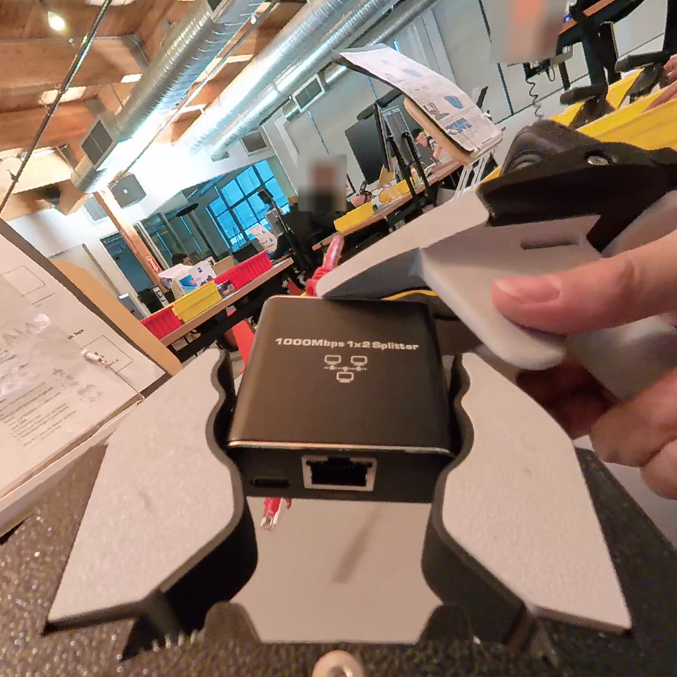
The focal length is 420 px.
quick check: the empty port at (339, 473) or the point at (494, 283) closer to cam?
empty port at (339, 473)

Nearer to camera: the point at (567, 513), or the black switch box at (346, 376)?
point at (567, 513)

Is the point at (514, 224) nearer the camera than the point at (46, 600), or is it the reverse?
point at (46, 600)

How much distance separates the camera from the point at (568, 531)? In inches, please. Digits only.
3

How far do you reckon the empty port at (339, 473) is from the black switch box at (346, 376)? In inches, please. Digits only.
1

Can you tell how far the point at (269, 279) is from the camera? In inches, please. Digits only.
93

